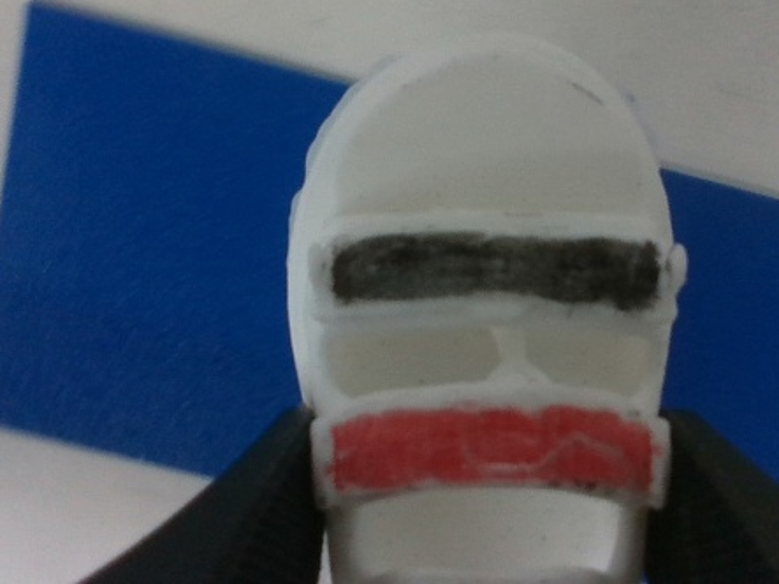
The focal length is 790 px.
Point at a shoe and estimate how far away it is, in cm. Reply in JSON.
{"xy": [479, 303], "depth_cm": 9.5}
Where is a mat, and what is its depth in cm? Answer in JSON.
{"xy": [138, 252], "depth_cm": 17.6}
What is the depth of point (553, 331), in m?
0.097
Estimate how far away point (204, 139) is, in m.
0.173
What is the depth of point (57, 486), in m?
0.184
